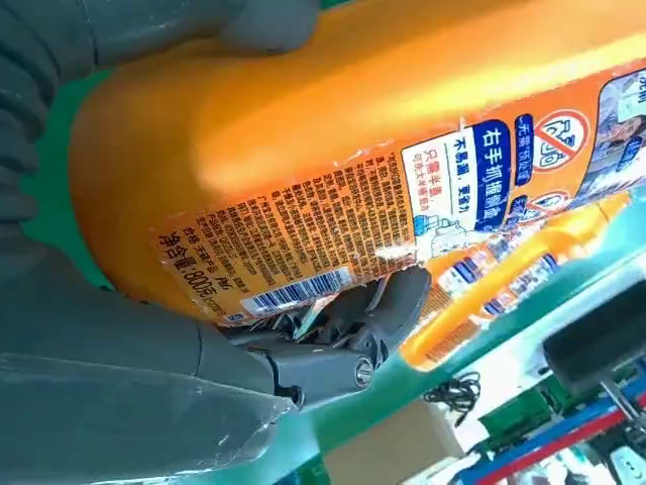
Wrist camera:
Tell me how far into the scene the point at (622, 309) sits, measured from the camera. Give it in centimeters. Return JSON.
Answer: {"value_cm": 86.4}
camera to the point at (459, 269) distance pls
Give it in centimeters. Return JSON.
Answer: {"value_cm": 35.2}
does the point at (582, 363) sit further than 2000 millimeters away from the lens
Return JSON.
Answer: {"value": false}
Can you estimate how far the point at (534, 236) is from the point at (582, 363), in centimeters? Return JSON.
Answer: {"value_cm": 63.9}
